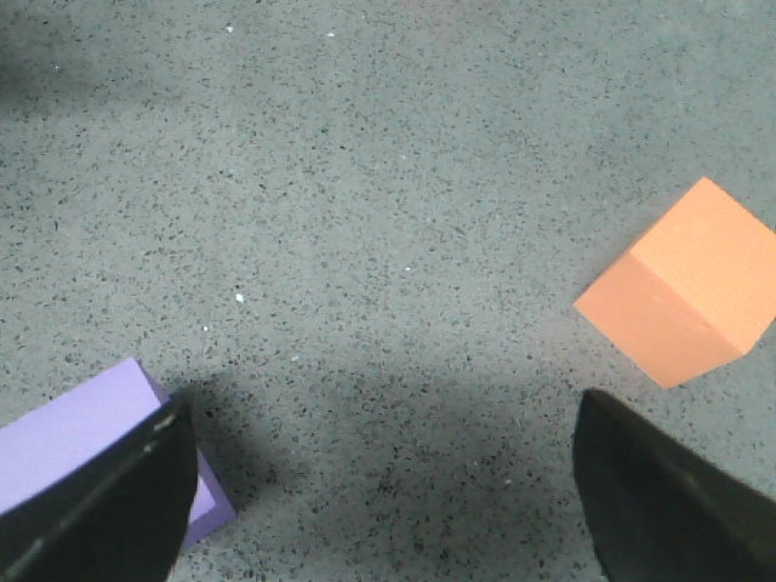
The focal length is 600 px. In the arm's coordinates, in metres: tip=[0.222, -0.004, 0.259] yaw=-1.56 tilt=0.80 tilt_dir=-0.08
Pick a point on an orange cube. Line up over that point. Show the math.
Orange cube: at (685, 285)
Spot straight below the gripper: (367, 503)
Error right in the picture ≈ 0.129 m
Error up in the picture ≈ 0.080 m
Picture right, in the arm's axes = (cos(yaw), sin(yaw)) = (cos(-1.56), sin(-1.56)) = (0.011, -1.000)
Picture up, in the arm's axes = (-sin(yaw), cos(yaw)) = (1.000, 0.011)
Move = error right × picture right + error up × picture up = 0.129 × (0.011, -1.000) + 0.080 × (1.000, 0.011) = (0.081, -0.128) m
Goal = tip + move = (0.222, -0.004) + (0.081, -0.128) = (0.303, -0.132) m
Length of the move = √(0.081² + (-0.128)²) = 0.151 m
Lined up to begin with (within 0.02 m)? 0.151 ≥ 0.02, so no
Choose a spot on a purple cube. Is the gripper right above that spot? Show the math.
Purple cube: at (73, 450)
Spot straight below the gripper: (367, 503)
Error right in the picture ≈ -0.097 m
Error up in the picture ≈ 0.012 m
Picture right, in the arm's axes = (cos(yaw), sin(yaw)) = (cos(-1.56), sin(-1.56)) = (0.011, -1.000)
Picture up, in the arm's axes = (-sin(yaw), cos(yaw)) = (1.000, 0.011)
Move = error right × picture right + error up × picture up = -0.097 × (0.011, -1.000) + 0.012 × (1.000, 0.011) = (0.011, 0.097) m
Goal = tip + move = (0.222, -0.004) + (0.011, 0.097) = (0.233, 0.093) m
Length of the move = √(0.011² + 0.097²) = 0.098 m
Lined up (within 0.02 m)? 0.098 ≥ 0.02, so no
